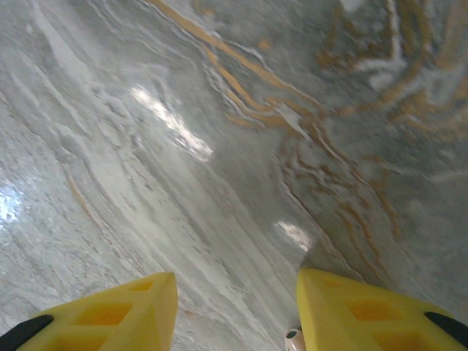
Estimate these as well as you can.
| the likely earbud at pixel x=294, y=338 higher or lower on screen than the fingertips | Lower. |
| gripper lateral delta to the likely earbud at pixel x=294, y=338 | Right 2.1 cm. |
